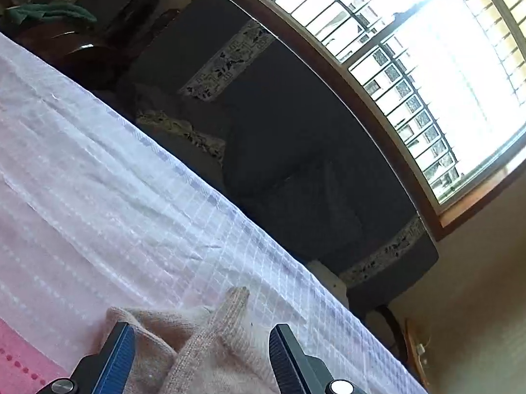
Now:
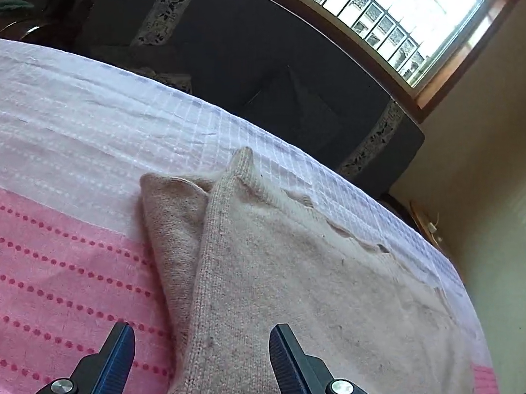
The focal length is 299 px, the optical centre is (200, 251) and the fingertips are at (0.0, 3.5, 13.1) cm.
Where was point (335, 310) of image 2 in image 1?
out of view
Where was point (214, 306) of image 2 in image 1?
out of view
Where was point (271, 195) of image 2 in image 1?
[254, 354]
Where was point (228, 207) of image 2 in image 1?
[191, 381]
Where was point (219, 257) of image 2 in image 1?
out of view
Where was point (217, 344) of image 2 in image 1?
out of view
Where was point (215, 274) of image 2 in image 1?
out of view
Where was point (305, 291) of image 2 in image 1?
out of view
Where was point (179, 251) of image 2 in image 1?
out of view
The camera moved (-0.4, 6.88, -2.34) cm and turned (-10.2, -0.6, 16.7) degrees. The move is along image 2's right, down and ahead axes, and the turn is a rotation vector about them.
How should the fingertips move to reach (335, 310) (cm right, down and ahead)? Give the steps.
Match in image 1: out of view, so can't triangulate
Estimated depth ≈ 19.8 cm
Right of the camera ≈ 9.8 cm
Down from the camera ≈ 4.3 cm
From the fingertips = (right, down, depth) - fingertips = (9.8, 4.3, 19.8) - (0.0, 3.5, 13.1) = (9.8, 0.8, 6.7) cm
If I closed now, would that point be between the fingertips? no
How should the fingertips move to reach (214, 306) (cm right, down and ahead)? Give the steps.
Match in image 1: out of view, so can't triangulate
Estimated depth ≈ 14.2 cm
Right of the camera = (x - centre x) · depth / focal length = (214 - 200) · 14.2 / 299 = 0.7 cm
Down from the camera = (y - centre y) · depth / focal length = (306 - 251) · 14.2 / 299 = 2.6 cm
From the fingertips = (right, down, depth) - fingertips = (0.7, 2.6, 14.2) - (0.0, 3.5, 13.1) = (0.7, -0.9, 1.1) cm
If I closed now, would that point be between the fingertips? maybe
